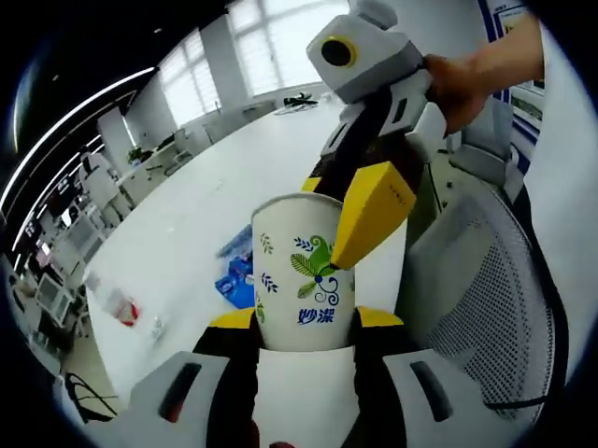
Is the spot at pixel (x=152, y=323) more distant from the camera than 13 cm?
Yes.
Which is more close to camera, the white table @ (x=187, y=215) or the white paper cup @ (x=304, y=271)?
The white paper cup.
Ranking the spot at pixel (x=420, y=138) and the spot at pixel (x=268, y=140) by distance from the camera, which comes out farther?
The spot at pixel (x=268, y=140).
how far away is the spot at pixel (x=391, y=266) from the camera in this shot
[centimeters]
About 28.0 cm.
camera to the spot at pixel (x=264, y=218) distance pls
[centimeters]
About 10.6 cm.
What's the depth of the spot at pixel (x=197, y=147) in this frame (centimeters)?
About 290.7 cm.
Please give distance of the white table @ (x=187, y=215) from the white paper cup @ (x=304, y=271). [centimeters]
About 57.9 cm.
